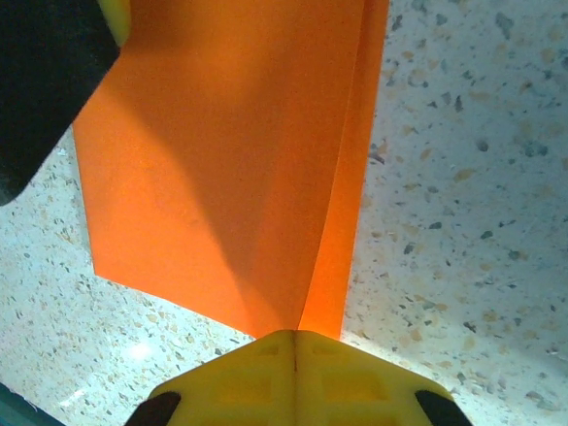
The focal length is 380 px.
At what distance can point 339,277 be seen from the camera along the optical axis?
0.319 ft

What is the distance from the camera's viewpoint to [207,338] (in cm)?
13.1

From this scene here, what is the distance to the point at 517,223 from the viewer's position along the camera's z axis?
0.241 ft

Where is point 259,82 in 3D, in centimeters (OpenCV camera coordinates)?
(-0.6, -3.1, 9.1)

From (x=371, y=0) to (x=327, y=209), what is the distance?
1.80 inches

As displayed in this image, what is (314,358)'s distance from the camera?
7.5cm

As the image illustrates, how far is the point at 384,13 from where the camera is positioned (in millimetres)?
73

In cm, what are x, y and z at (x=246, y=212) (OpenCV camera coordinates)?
(-1.0, 0.0, 10.6)

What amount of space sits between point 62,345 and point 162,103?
144mm

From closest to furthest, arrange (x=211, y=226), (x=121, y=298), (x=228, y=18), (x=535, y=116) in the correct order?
(x=535, y=116), (x=228, y=18), (x=211, y=226), (x=121, y=298)

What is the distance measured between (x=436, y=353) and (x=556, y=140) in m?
0.05

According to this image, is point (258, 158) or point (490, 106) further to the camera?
point (258, 158)

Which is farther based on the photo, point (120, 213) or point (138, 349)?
point (138, 349)

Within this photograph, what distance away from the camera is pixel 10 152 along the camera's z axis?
62mm

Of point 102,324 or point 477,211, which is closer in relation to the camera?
point 477,211

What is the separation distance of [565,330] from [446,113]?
0.165 feet

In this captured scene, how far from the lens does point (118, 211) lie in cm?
13.2

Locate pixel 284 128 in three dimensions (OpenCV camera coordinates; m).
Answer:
(0.000, -0.020, 0.092)

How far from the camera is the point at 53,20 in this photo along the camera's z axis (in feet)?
0.21

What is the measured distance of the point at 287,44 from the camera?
0.278 feet

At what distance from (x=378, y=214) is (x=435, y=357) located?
0.125 feet

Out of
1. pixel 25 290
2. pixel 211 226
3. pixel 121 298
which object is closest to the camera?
pixel 211 226
